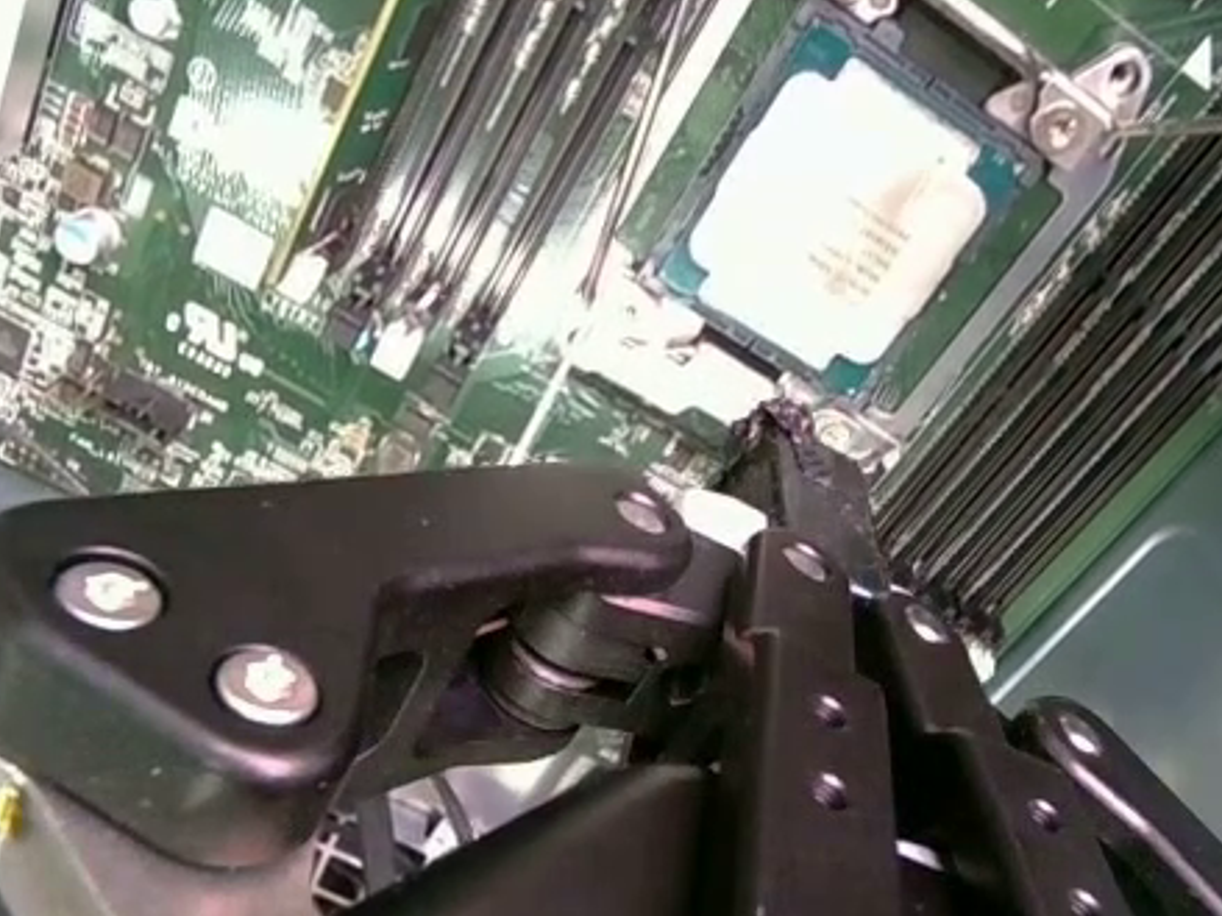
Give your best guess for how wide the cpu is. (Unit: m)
0.044 metres
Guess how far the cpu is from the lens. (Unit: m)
0.199 metres
